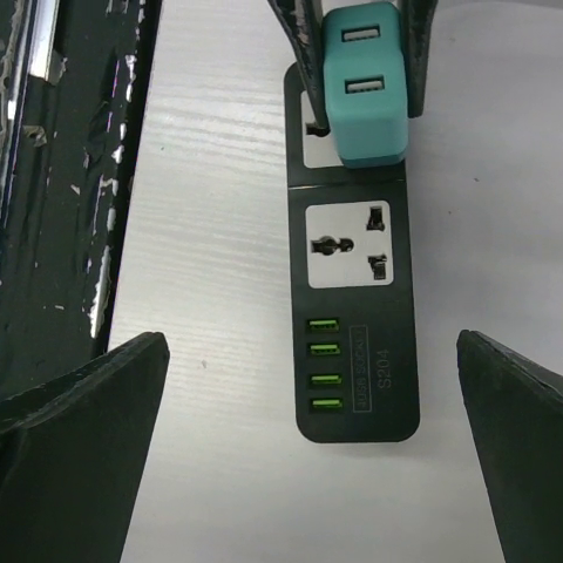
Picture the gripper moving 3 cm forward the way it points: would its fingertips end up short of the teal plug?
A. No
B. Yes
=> B. Yes
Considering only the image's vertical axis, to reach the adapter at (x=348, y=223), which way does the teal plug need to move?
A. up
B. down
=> B. down
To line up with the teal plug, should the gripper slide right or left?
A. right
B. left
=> A. right
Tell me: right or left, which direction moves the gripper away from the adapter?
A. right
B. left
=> B. left
